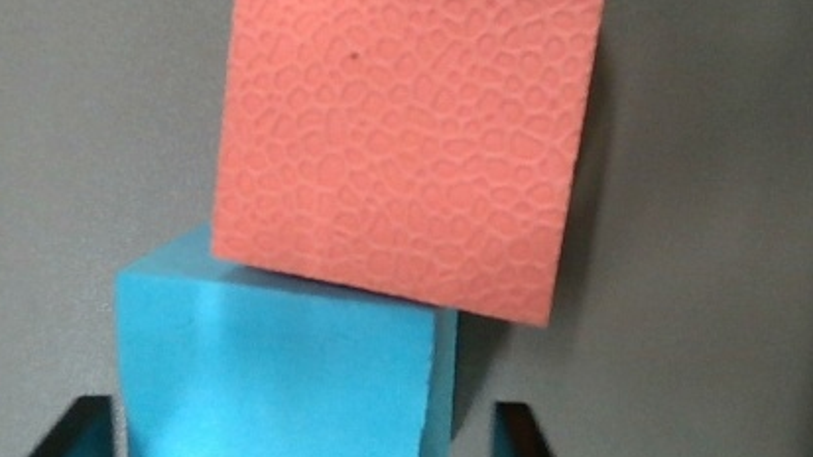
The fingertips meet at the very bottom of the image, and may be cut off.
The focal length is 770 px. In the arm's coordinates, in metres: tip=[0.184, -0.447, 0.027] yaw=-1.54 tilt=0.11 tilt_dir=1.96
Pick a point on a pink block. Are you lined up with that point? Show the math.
Pink block: at (408, 83)
Going straight down, the gripper lands at: (302, 450)
Error right in the image ~ 0.023 m
Error up in the image ~ 0.079 m
Image right, in the arm's axes = (cos(yaw), sin(yaw)) = (cos(-1.54), sin(-1.54)) = (0.031, -1.000)
Image up, in the arm's axes = (-sin(yaw), cos(yaw)) = (1.000, 0.031)
Move = error right * image right + error up * image up = 0.023 * (0.031, -1.000) + 0.079 * (1.000, 0.031) = (0.080, -0.021) m
Goal = tip + move = (0.184, -0.447) + (0.080, -0.021) = (0.264, -0.468) m
Distance to move = sqrt(0.080**2 + (-0.021)**2) = 0.083 m
Lined up (within 0.02 m)? 0.083 >= 0.02, so no
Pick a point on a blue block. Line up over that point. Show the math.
Blue block: at (290, 400)
Going straight down, the gripper lands at: (302, 450)
Error right in the image ~ 0.002 m
Error up in the image ~ 0.023 m
Image right, in the arm's axes = (cos(yaw), sin(yaw)) = (cos(-1.54), sin(-1.54)) = (0.031, -1.000)
Image up, in the arm's axes = (-sin(yaw), cos(yaw)) = (1.000, 0.031)
Move = error right * image right + error up * image up = 0.002 * (0.031, -1.000) + 0.023 * (1.000, 0.031) = (0.023, -0.001) m
Goal = tip + move = (0.184, -0.447) + (0.023, -0.001) = (0.207, -0.448) m
Distance to move = sqrt(0.023**2 + (-0.001)**2) = 0.023 m
Lined up already (within 0.02 m)? 0.023 >= 0.02, so no
